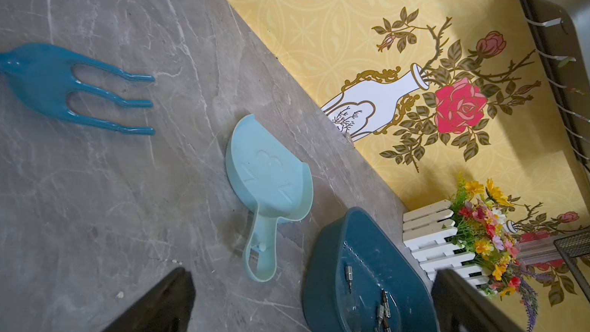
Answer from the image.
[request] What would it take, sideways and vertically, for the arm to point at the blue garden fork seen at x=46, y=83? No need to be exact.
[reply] Left 21 centimetres, up 3 centimetres
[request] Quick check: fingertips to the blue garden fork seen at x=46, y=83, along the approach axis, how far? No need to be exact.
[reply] Approximately 14 centimetres
